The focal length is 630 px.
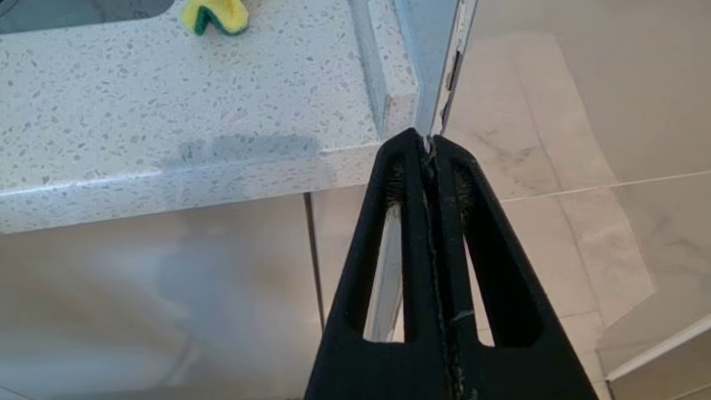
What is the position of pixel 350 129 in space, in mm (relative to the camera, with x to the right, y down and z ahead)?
(-3, -36, 320)

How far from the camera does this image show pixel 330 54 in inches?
13.41

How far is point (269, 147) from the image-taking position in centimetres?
31.6

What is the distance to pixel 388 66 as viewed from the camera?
0.958 ft

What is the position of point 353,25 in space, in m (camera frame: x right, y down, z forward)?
(-0.001, -0.098, 0.349)

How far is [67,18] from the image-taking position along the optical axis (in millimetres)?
631

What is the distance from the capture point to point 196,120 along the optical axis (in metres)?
0.321

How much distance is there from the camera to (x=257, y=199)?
1.071ft

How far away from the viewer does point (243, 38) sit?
344 millimetres

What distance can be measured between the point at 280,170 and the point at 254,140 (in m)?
0.020

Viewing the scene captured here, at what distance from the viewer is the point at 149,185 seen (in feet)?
1.022

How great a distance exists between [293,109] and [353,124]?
0.032 meters

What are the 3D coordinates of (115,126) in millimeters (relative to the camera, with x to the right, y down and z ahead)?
(-122, -38, 319)

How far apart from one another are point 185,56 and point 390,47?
11.6cm

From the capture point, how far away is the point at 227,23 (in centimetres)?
33.0
